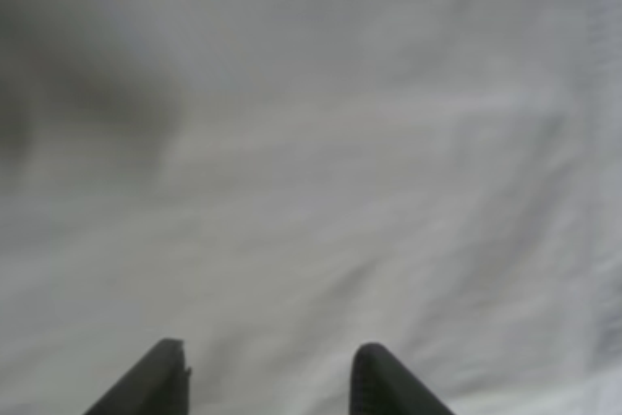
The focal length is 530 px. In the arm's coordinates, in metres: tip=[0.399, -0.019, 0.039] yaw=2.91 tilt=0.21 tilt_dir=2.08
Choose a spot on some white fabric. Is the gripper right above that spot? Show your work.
White fabric: at (366, 55)
Where the gripper would land: (240, 203)
Error right in the picture ~ 0.029 m
Error up in the picture ~ 0.039 m
Picture right, in the arm's axes = (cos(yaw), sin(yaw)) = (cos(2.91), sin(2.91)) = (-0.973, 0.230)
Picture up, in the arm's axes = (-sin(yaw), cos(yaw)) = (-0.230, -0.973)
Move = error right * picture right + error up * picture up = 0.029 * (-0.973, 0.230) + 0.039 * (-0.230, -0.973) = (-0.037, -0.031) m
Goal = tip + move = (0.399, -0.019) + (-0.037, -0.031) = (0.362, -0.050) m
Length of the move = sqrt((-0.037)**2 + (-0.031)**2) = 0.048 m
Lined up (within 0.02 m)? 0.048 >= 0.02, so no
